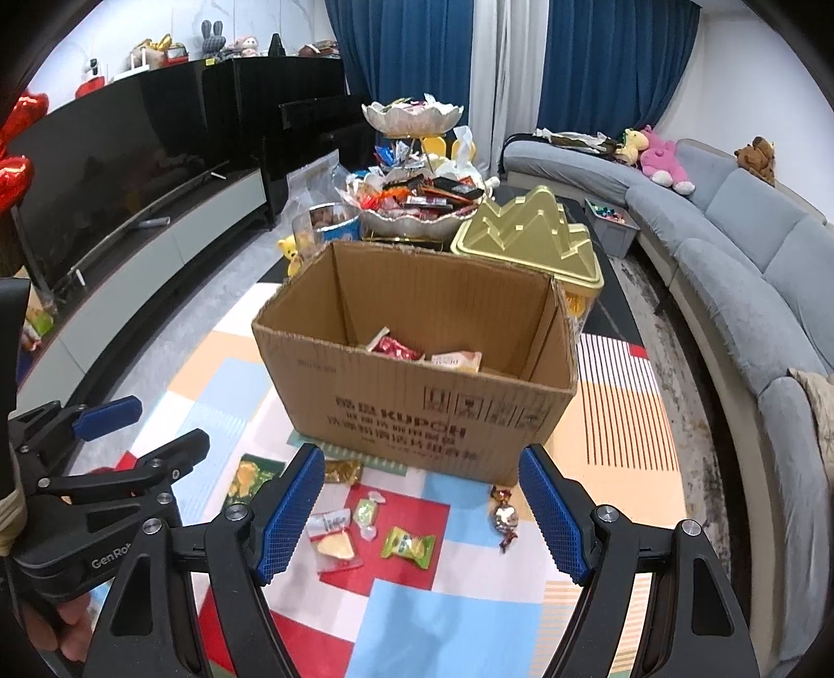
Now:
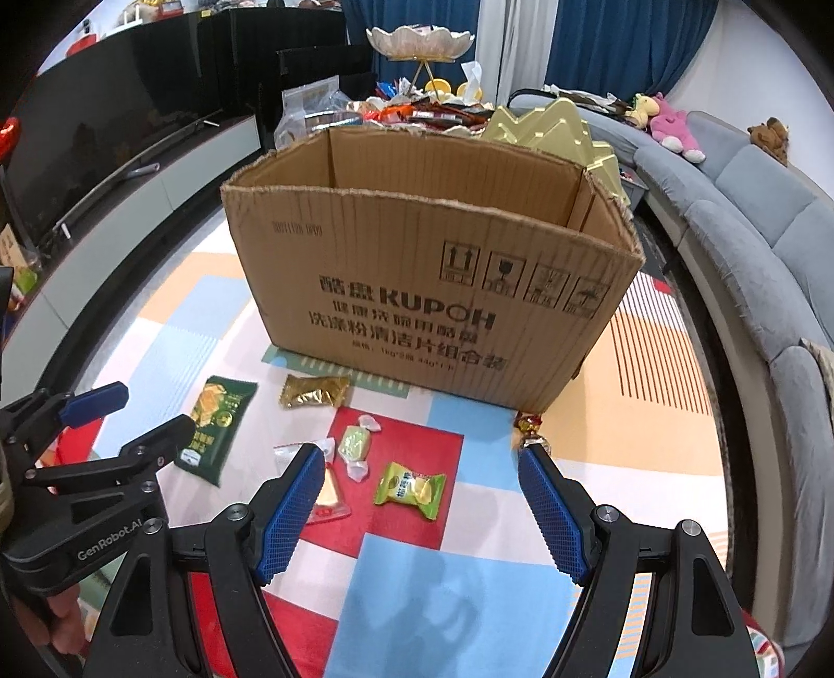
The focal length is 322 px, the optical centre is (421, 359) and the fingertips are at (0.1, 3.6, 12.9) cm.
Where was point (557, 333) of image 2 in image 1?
[513, 440]
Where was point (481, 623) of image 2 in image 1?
[464, 645]
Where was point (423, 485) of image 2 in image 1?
[417, 544]
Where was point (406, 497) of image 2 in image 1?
[405, 552]
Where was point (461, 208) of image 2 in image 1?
[434, 368]
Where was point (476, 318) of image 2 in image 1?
[452, 430]
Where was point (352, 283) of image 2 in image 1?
[360, 403]
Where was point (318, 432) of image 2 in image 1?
[337, 503]
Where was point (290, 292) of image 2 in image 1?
[311, 402]
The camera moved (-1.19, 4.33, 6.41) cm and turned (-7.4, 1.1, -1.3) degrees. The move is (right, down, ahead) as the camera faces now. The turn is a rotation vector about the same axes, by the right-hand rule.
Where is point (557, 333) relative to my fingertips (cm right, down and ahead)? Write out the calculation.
In image 1: (513, 440)
Lens distortion: too large to triangulate
Depth by eye: about 15.9 cm
Right of the camera: about 7.2 cm
Down from the camera: about -1.4 cm
Offset = (right, down, depth) - fingertips = (7.2, -1.4, 15.9) - (0.1, 3.6, 12.9) = (7.1, -5.0, 3.0) cm
Between the fingers? no
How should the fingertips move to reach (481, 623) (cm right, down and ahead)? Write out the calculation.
In image 1: (464, 645)
Lens distortion: too large to triangulate
Depth by eye: about 14.8 cm
Right of the camera: about 3.7 cm
Down from the camera: about 16.4 cm
Offset = (right, down, depth) - fingertips = (3.7, 16.4, 14.8) - (0.1, 3.6, 12.9) = (3.6, 12.8, 1.9) cm
Between the fingers? no
